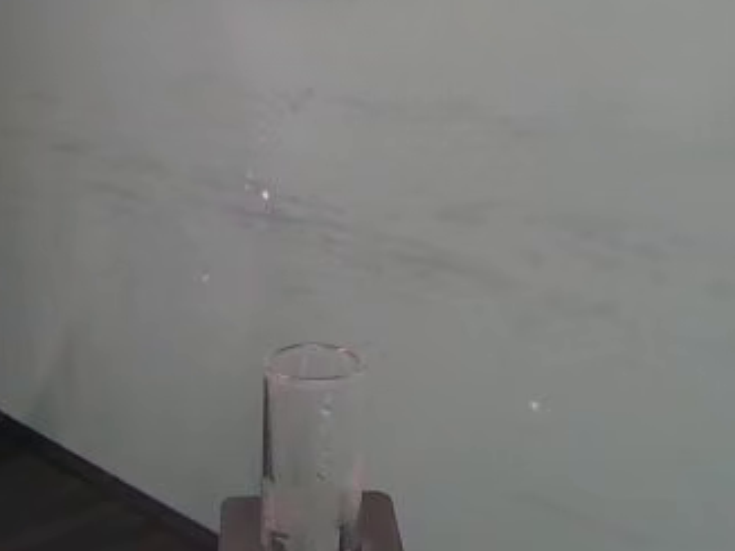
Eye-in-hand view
Question: Between the spot at pixel (192, 338) and the spot at pixel (410, 320), how far is it?
(A) 51.2 cm
(B) 31.0 cm
(C) 84.8 cm
Answer: B

Question: How far is the spot at pixel (376, 241) from me, looking through this camera?
(A) 87.4 cm
(B) 127.1 cm
Answer: A

Question: camera to the spot at pixel (192, 338) distance pls
(A) 152.1 cm
(B) 319.5 cm
(C) 220.4 cm
(D) 104.9 cm
Answer: D

